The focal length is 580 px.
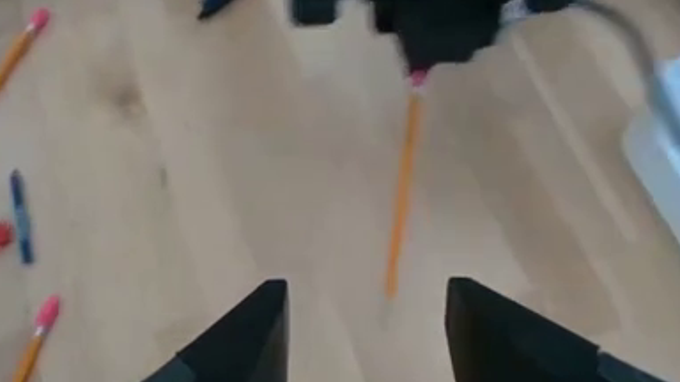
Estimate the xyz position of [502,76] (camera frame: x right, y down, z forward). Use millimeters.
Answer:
(138, -98, 502)

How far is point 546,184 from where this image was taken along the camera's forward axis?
18.25 inches

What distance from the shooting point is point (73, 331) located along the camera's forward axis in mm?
444

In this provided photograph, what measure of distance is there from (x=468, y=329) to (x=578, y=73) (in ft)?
1.503

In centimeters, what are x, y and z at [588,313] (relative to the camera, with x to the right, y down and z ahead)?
(18.2, 9.0, 42.5)

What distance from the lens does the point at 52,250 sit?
18.54 inches

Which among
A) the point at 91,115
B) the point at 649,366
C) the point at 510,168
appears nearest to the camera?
the point at 649,366

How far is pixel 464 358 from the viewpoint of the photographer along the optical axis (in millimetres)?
97

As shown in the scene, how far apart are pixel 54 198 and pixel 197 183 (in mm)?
128

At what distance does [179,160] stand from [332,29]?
18.3 centimetres

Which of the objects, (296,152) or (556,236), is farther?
(296,152)

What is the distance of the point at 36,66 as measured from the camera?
542mm

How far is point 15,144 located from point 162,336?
0.235 meters

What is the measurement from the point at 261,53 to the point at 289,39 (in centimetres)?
2.9

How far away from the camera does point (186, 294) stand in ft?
1.476

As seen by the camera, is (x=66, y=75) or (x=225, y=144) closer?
(x=225, y=144)

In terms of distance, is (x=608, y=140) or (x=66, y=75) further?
(x=66, y=75)

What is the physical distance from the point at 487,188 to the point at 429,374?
15.3 centimetres

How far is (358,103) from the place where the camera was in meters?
0.502

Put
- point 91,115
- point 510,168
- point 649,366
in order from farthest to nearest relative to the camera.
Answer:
point 91,115 > point 510,168 > point 649,366

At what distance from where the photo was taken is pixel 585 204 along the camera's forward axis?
1.496 feet

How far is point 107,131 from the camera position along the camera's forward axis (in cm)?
50.9

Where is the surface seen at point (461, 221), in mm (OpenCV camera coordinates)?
(95, 25, 457)
